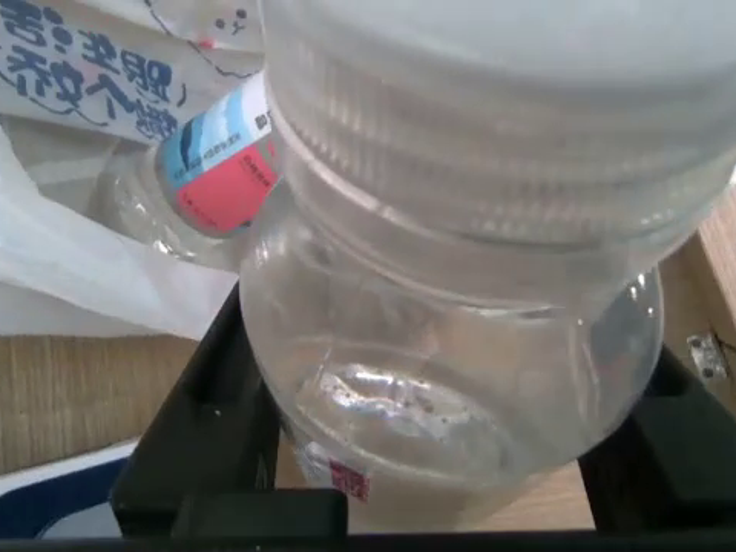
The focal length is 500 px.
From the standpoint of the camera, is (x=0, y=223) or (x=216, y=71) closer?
(x=0, y=223)

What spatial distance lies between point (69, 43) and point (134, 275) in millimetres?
164

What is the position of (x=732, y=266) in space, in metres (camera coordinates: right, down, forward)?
(0.162, -0.005, 0.221)

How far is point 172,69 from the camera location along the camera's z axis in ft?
0.895

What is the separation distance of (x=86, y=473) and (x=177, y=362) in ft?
0.323

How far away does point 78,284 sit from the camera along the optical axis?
12.6 centimetres

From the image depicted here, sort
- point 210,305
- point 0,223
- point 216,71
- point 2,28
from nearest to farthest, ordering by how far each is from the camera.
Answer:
point 0,223
point 210,305
point 2,28
point 216,71

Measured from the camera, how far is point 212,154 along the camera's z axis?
18.9cm

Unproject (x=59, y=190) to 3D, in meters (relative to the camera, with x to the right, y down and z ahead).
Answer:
(-0.137, -0.038, 0.219)

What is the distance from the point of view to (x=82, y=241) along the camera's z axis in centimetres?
12.5

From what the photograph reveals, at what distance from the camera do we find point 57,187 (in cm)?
21.8

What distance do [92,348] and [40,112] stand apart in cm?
10.4

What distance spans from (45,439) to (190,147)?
11.8 centimetres

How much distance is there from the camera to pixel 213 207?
8.11 inches

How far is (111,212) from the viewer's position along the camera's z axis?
0.233m

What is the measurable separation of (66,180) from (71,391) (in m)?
0.096

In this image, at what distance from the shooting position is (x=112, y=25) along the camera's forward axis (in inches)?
9.81

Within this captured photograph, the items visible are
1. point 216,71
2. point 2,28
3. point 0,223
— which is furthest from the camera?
point 216,71

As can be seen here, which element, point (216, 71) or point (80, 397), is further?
point (216, 71)

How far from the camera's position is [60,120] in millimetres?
218

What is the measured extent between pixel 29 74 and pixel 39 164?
3.9 centimetres

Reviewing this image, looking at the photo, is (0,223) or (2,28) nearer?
(0,223)

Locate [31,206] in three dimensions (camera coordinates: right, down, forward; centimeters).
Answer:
(-8.0, -1.7, 11.7)
